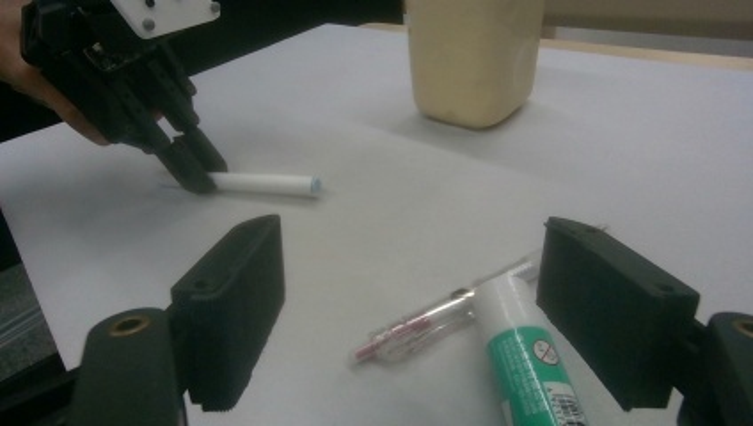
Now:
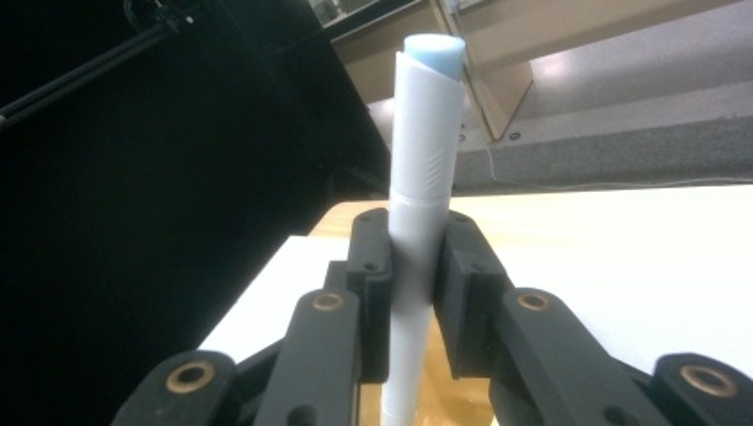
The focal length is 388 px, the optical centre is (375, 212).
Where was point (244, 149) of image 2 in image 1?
out of view
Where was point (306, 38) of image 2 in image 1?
out of view
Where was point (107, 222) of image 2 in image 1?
out of view
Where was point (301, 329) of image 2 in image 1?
on the gripper
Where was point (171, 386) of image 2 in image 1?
on the gripper
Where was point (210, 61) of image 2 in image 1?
out of view
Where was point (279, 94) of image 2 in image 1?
out of view
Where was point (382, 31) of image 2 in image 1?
out of view
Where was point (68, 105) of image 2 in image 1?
out of view
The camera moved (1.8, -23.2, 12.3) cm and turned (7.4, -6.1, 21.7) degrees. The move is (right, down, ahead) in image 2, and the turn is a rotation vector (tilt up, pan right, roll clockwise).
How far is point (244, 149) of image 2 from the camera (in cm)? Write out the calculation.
Match in image 1: out of view, so can't triangulate
Estimated depth ≈ 131.1 cm
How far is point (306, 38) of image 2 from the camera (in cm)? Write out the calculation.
Match in image 1: out of view, so can't triangulate
Estimated depth ≈ 128.6 cm
